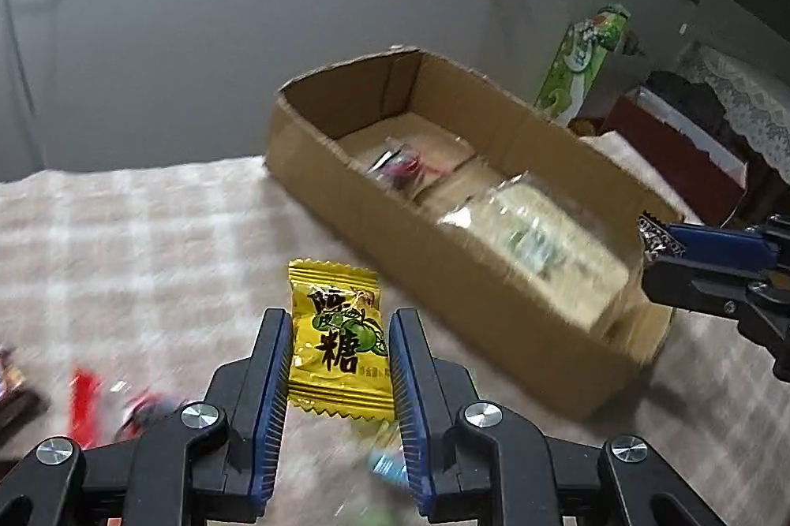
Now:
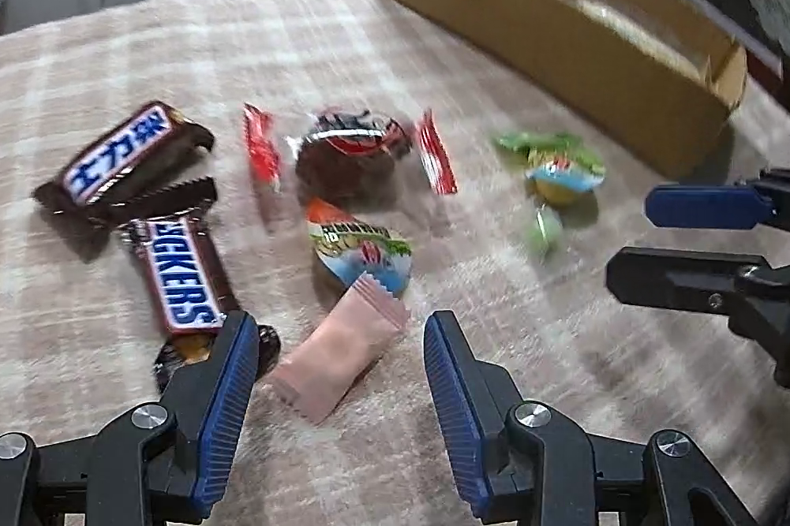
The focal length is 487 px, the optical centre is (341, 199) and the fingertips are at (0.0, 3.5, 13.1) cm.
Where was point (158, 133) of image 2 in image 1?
out of view
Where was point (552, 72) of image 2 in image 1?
[441, 300]
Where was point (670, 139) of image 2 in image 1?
[569, 385]
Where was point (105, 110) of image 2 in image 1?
out of view
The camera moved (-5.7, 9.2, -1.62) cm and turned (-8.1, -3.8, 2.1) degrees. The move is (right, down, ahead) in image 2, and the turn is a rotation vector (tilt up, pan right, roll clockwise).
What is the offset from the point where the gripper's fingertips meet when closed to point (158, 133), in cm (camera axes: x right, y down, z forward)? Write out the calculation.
In image 1: out of view, so can't triangulate
Depth ≈ 18.9 cm
Right of the camera ≈ -7.5 cm
Down from the camera ≈ -2.7 cm
From the fingertips = (right, down, depth) − fingertips = (-7.5, -2.7, 18.9) − (0.0, 3.5, 13.1) = (-7.5, -6.2, 5.8) cm
Between the fingers? no
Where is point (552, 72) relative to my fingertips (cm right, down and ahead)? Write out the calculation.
In image 1: (441, 300)
Lens distortion: too large to triangulate
Depth ≈ 26.7 cm
Right of the camera ≈ 12.8 cm
Down from the camera ≈ -7.6 cm
From the fingertips = (right, down, depth) − fingertips = (12.8, -7.6, 26.7) − (0.0, 3.5, 13.1) = (12.8, -11.1, 13.6) cm
Between the fingers? no
